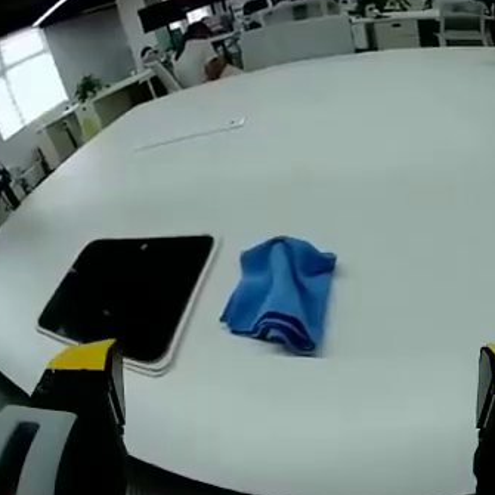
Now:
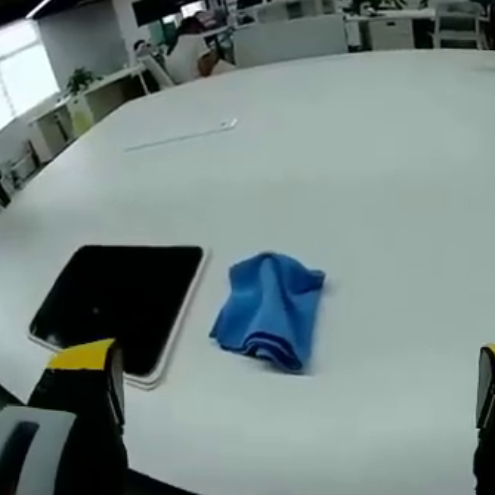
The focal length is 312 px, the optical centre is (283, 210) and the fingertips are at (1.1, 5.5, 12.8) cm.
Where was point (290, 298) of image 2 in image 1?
[301, 280]
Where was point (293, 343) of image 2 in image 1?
[305, 323]
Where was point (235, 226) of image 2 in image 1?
[245, 217]
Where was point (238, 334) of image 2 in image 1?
[249, 317]
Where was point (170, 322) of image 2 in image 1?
[180, 310]
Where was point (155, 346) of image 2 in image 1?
[165, 333]
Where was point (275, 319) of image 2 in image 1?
[287, 301]
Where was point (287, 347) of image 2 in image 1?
[299, 328]
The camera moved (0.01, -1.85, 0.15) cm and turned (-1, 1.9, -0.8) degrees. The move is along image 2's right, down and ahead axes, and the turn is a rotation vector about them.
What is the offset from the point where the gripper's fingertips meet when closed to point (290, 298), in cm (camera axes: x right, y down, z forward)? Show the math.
Same point in image 1: (301, 280)
Lens distortion: small
Without the rotation = (301, 280) rotated by (1, -1.9, 0.8) degrees = (290, 274)
Parallax in y = 274 − 298 = -24 px
Pixels from centre = 274 − 210 = 64 px
Depth = (focal length × move down − pixels from centre × move ahead) / parallax = (312 × (-1.85) − 64 × 0.15) / (-24) = (-577.2 − 9.6) / (-24) = -586.8 / (-24) = 24.4 cm
Right of the camera ≈ 0.5 cm
Down from the camera ≈ 7.1 cm
Offset = (right, down, depth) − fingertips = (0.5, 7.1, 24.4) − (1.1, 5.5, 12.8) = (-0.6, 1.6, 11.6) cm
Is that point where the fingertips would close? no
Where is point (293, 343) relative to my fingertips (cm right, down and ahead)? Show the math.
Same point in image 1: (305, 323)
Lens distortion: too large to triangulate
Depth by eye ≈ 20.6 cm
Right of the camera ≈ 0.7 cm
Down from the camera ≈ 9.4 cm
Offset = (right, down, depth) − fingertips = (0.7, 9.4, 20.6) − (1.1, 5.5, 12.8) = (-0.4, 3.9, 7.8) cm
Is that point where the fingertips would close? no
